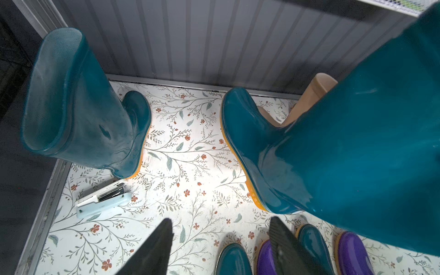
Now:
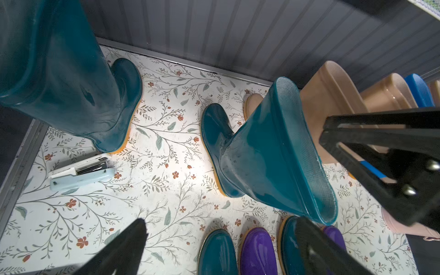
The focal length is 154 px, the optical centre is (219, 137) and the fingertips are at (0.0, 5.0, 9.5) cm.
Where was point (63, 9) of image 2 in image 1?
[84, 68]
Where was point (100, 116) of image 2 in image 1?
[117, 147]
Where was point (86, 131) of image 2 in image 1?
[106, 163]
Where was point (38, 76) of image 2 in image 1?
[68, 128]
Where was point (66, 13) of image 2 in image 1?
[86, 70]
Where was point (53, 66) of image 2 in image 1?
[78, 117]
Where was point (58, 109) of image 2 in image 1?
[83, 150]
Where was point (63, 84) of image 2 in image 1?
[86, 129]
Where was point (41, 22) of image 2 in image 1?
[69, 84]
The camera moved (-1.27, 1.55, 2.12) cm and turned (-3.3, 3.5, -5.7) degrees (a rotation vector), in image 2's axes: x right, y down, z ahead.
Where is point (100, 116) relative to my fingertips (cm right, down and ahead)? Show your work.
In image 1: (117, 147)
Lens distortion: small, but non-square pixels can throw off triangulation
Estimated depth ≈ 24.9 cm
Right of the camera ≈ -19.3 cm
Down from the camera ≈ -3.0 cm
Offset = (right, down, depth) - fingertips = (-19.3, -3.0, 24.9) - (0.0, 5.0, 9.5) = (-19.3, -8.0, 15.4) cm
Between the fingers? no
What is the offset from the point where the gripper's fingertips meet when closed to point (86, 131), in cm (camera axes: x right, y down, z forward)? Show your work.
In image 1: (106, 163)
Lens distortion: small, but non-square pixels can throw off triangulation
Estimated depth ≈ 22.8 cm
Right of the camera = (x - centre x) × depth / focal length = (86 - 219) × 22.8 / 154 = -19.7 cm
Down from the camera = (y - centre y) × depth / focal length = (131 - 137) × 22.8 / 154 = -0.9 cm
Offset = (right, down, depth) - fingertips = (-19.7, -0.9, 22.8) - (0.0, 5.0, 9.5) = (-19.7, -5.9, 13.3) cm
Between the fingers? no
